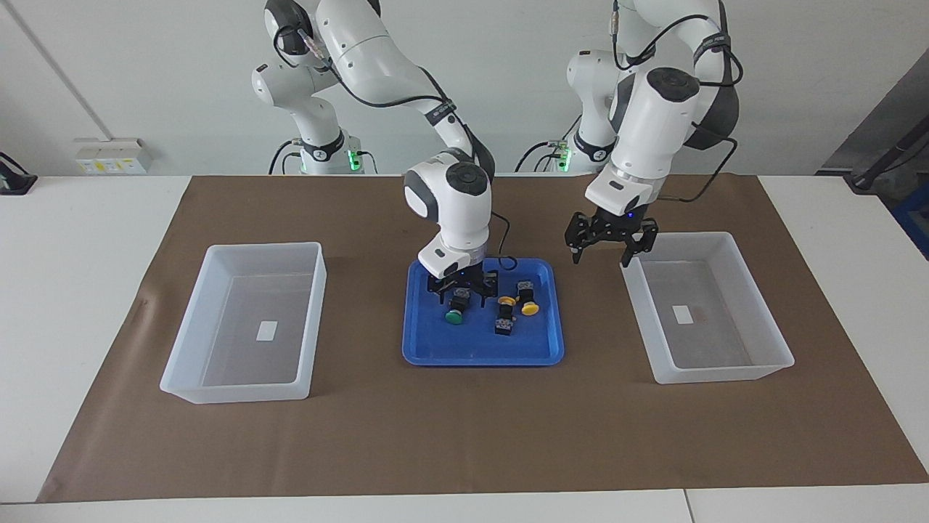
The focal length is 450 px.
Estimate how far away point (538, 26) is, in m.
1.55
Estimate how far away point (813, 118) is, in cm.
192.1
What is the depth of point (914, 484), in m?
0.81
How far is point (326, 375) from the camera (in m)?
0.90
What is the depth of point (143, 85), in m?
1.66
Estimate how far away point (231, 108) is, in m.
1.75
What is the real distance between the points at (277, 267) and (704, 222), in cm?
107.6
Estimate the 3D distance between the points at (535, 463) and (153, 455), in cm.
69.2
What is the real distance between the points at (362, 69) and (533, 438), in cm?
72.3
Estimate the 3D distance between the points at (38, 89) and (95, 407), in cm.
149.7
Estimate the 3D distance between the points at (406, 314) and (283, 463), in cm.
35.5
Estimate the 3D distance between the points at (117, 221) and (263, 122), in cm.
84.8
